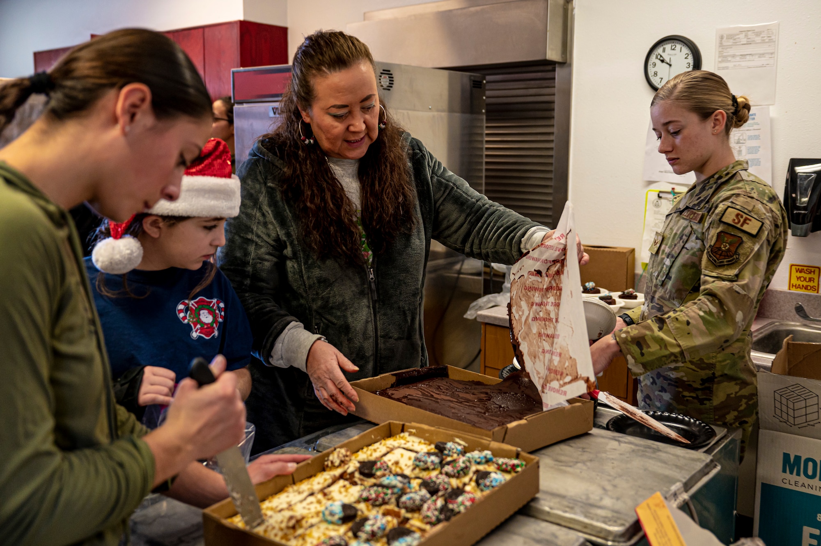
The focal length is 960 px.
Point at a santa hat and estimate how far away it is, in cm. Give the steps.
Pixel: (191, 201)
Opposite edges: (97, 266), (229, 168)
Apparent size = √((229 − 97)² + (266 − 168)²) = 164 px
True size ≈ 33.0 cm
Distance = focal length × true size / apparent size = 960 × 33.0 / 164 = 193.2 cm
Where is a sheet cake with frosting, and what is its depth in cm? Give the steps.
Pixel: (383, 494)
Opposite edges: (233, 523), (521, 462)
Apparent size = √((521 − 233)² + (523 − 462)²) = 294 px
True size ≈ 51.4 cm
Distance = focal length × true size / apparent size = 960 × 51.4 / 294 = 167.8 cm
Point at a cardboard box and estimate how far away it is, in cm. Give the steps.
Pixel: (505, 435)
Opposite edges: (358, 397), (590, 428)
Apparent size = √((590 − 358)² + (428 − 397)²) = 234 px
True size ≈ 49.0 cm
Distance = focal length × true size / apparent size = 960 × 49.0 / 234 = 201.0 cm
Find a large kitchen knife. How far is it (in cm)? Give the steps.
Pixel: (232, 462)
Opposite edges: (194, 358), (253, 527)
Apparent size = √((253 − 194)² + (527 − 358)²) = 179 px
True size ≈ 29.5 cm
Distance = focal length × true size / apparent size = 960 × 29.5 / 179 = 158.2 cm
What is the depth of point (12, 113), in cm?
138.7
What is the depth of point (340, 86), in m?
2.24
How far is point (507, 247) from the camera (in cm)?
236.3
